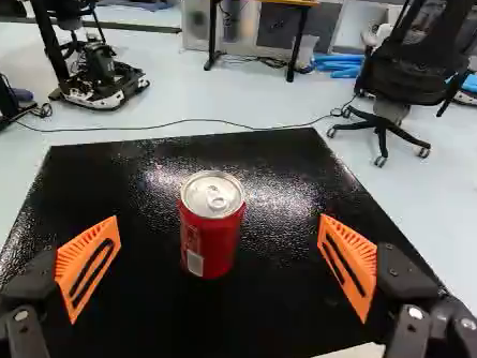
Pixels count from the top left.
From where the picture was taken, the red drink can is about 20.7 centimetres away.
The real width of the red drink can is roughly 5.3 centimetres.
The vector from the black office chair to the red drink can has a length of 172.7 centimetres.
